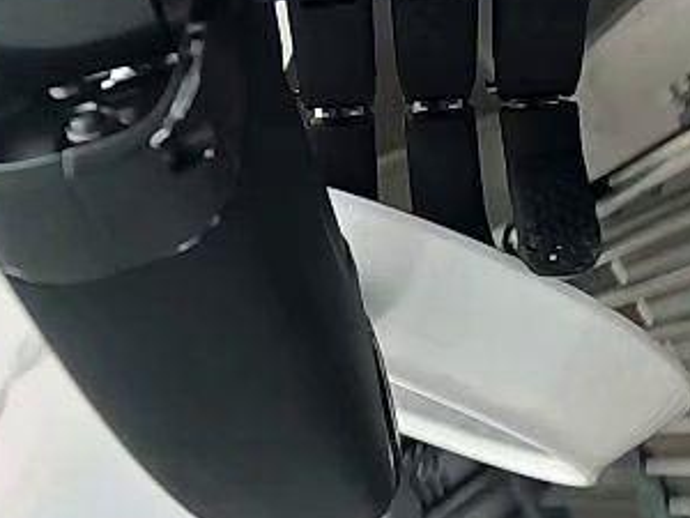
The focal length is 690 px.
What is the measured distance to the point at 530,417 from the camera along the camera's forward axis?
0.131 meters

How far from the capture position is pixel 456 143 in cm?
15.5

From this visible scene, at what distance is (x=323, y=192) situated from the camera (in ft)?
0.213

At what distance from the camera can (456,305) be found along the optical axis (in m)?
0.123

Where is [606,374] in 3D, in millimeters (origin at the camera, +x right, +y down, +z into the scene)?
(48, 21, 130)

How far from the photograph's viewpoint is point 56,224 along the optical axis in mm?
53

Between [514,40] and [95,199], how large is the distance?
0.104m

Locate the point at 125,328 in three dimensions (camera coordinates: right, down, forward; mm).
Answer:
(-18, 6, 59)

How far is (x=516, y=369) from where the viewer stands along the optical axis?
12.7cm

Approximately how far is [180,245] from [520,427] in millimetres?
96

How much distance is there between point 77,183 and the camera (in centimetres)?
5.0

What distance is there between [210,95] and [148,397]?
0.095 feet

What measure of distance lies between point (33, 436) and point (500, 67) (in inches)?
14.51

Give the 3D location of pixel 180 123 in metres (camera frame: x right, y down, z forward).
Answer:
(-0.012, -0.010, 0.051)

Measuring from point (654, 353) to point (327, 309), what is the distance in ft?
0.288

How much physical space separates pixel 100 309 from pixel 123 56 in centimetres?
2.1

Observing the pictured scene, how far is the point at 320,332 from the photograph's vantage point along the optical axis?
0.218ft

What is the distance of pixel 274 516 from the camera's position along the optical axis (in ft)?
0.260
